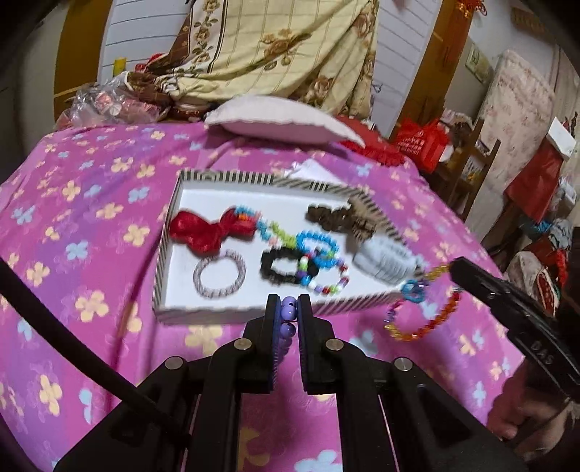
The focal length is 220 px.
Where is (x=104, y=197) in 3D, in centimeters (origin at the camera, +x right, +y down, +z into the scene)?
(-29.3, -7.4, 25.6)

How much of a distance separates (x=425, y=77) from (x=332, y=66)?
74.4cm

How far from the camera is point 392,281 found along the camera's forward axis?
0.916 feet

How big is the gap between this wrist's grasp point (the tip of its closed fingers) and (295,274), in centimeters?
11.5

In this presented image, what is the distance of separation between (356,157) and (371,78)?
577 millimetres

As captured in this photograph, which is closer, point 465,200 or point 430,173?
point 430,173

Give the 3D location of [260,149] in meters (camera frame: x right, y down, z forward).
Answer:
(-0.074, -0.235, 0.514)

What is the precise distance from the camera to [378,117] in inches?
44.56

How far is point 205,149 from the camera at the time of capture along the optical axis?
0.443 metres

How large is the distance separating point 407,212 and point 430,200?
0.730ft

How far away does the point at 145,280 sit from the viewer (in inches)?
7.77

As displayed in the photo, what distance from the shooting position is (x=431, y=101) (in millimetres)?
1012

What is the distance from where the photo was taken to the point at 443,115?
0.975 metres

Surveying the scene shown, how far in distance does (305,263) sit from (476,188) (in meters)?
1.526

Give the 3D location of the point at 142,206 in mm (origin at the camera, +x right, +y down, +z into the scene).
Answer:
(-215, -55, 270)

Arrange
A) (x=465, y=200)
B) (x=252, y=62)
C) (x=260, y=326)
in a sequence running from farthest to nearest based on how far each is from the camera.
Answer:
(x=465, y=200) → (x=252, y=62) → (x=260, y=326)

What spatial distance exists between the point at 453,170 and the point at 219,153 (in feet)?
4.186

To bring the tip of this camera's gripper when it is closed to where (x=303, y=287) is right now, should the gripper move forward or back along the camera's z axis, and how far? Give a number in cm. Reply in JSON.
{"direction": "forward", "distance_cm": 12.0}

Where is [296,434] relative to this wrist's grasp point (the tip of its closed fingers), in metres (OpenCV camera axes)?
(0.006, 0.123, 0.005)

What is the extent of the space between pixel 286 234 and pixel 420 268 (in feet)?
0.655

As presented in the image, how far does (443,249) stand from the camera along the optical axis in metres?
0.423

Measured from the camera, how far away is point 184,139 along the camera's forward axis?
17.47 inches

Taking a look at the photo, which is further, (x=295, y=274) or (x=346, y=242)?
(x=346, y=242)

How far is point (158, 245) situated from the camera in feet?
0.755

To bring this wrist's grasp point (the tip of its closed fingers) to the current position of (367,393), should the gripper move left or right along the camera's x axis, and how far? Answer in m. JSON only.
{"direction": "right", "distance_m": 0.023}

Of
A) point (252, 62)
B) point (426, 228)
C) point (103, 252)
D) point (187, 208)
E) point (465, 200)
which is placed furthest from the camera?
point (465, 200)

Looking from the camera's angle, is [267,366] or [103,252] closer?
[267,366]
